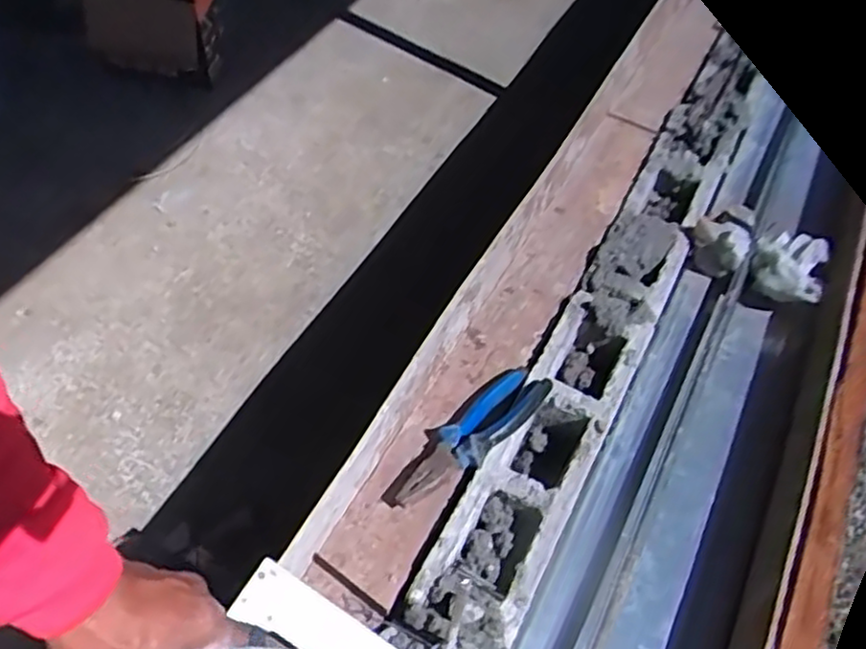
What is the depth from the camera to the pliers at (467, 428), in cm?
69.3
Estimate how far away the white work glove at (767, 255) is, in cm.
79.1
